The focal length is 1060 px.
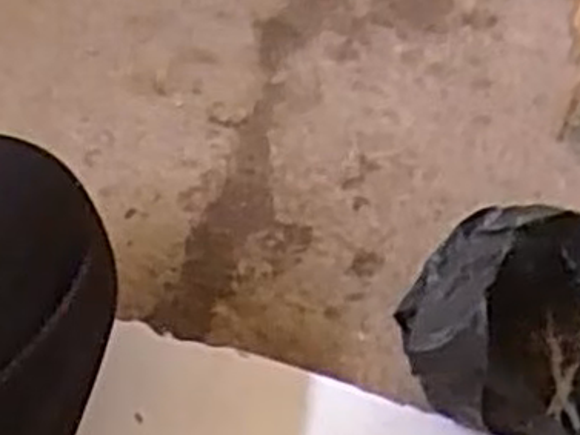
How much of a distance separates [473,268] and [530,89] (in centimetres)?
24.7

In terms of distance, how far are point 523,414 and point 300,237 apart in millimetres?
184

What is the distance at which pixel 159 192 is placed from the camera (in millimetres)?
720

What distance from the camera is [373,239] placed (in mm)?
718

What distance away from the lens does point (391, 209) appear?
0.732 m

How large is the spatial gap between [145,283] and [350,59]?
0.243 metres

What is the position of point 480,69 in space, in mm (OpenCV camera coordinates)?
(141, -110, 799)

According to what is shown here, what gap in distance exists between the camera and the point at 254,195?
727 millimetres

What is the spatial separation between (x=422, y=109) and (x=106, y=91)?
0.230 meters

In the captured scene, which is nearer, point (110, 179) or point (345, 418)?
point (345, 418)

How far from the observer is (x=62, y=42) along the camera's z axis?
79.1cm

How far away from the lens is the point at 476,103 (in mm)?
786

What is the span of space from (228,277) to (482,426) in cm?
18.1

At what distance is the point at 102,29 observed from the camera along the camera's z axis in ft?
2.627

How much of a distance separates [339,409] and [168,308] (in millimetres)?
129

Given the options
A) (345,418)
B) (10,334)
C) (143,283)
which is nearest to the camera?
(10,334)

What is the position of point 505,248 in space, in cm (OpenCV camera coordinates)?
(11.7, 1.6, 59.1)

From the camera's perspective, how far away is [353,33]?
2.667 feet

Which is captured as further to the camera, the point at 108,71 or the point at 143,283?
the point at 108,71

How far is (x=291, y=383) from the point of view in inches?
24.70

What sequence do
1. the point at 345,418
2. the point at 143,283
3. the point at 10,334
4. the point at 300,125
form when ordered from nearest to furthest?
the point at 10,334 < the point at 345,418 < the point at 143,283 < the point at 300,125

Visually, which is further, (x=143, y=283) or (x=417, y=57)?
(x=417, y=57)

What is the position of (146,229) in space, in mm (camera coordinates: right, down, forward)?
(-96, 8, 705)
